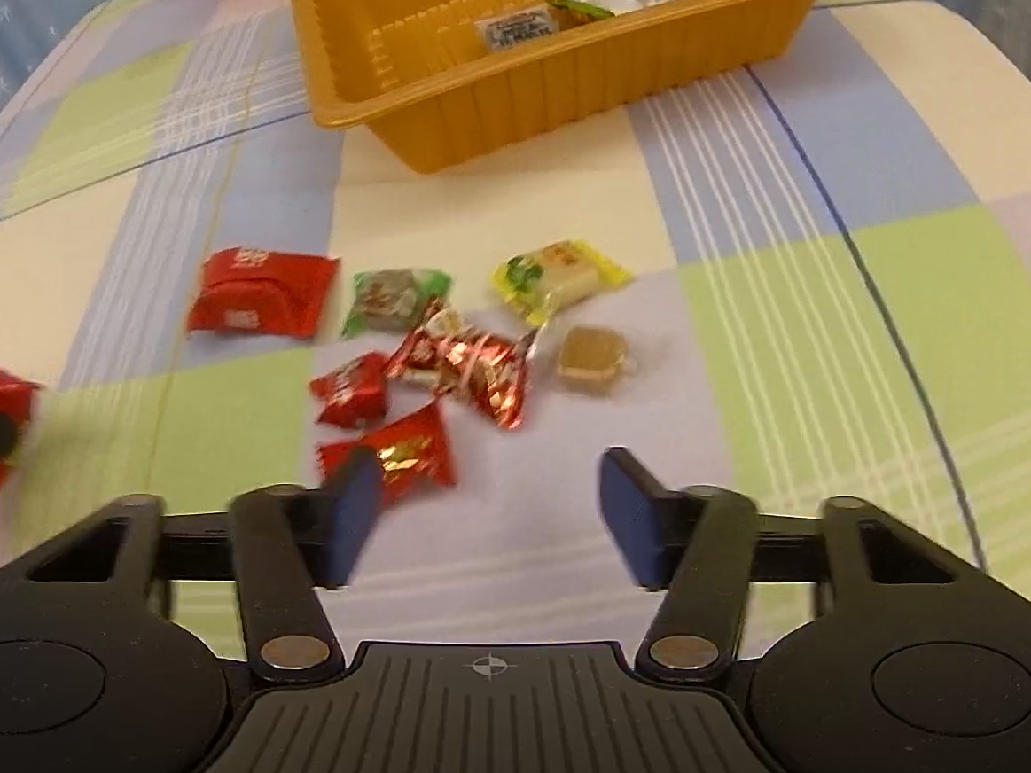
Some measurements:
> Jaw opening for the larger red pack? A rough figure will do. Tell me briefly.
Somewhere near 35 millimetres.
> Checking: how far is the orange tray located at [668, 71] from the brown sweet located at [590, 361]? A rough figure will do. Tell me briefly.
163 millimetres
> depth check: the larger red pack vs the brown sweet, which is farther
Answer in a sentence.
My answer is the larger red pack.
